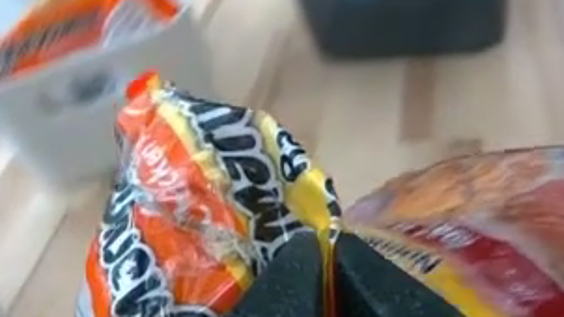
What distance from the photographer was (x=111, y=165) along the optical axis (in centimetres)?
36.3

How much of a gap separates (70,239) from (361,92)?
0.187 m

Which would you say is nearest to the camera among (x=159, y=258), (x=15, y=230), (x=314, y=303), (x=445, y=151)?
(x=314, y=303)

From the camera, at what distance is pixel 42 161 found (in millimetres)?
350

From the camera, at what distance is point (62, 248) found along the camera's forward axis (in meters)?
0.326

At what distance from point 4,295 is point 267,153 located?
0.242 metres

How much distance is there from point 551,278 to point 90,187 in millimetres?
286

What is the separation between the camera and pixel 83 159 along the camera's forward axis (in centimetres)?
35.6

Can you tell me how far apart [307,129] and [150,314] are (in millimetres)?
251

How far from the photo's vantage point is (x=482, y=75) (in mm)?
347

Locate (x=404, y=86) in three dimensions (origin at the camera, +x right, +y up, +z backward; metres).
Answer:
(0.072, 0.042, -0.358)

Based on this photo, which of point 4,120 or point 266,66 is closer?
point 4,120

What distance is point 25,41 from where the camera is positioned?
1.104ft

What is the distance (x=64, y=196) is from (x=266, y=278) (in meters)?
0.304

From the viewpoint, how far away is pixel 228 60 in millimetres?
433

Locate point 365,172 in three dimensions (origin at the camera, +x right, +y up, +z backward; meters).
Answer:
(0.042, -0.007, -0.311)

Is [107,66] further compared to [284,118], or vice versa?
[284,118]

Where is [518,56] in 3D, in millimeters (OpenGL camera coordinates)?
(137, 59, -352)

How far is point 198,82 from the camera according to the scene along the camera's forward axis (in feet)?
1.149

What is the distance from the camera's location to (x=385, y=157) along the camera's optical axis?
1.036ft

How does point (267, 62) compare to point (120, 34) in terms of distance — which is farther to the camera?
point (267, 62)

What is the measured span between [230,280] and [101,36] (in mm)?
265

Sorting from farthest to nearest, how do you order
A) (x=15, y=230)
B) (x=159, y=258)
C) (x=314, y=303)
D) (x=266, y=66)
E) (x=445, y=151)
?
(x=266, y=66) > (x=15, y=230) > (x=445, y=151) > (x=159, y=258) > (x=314, y=303)
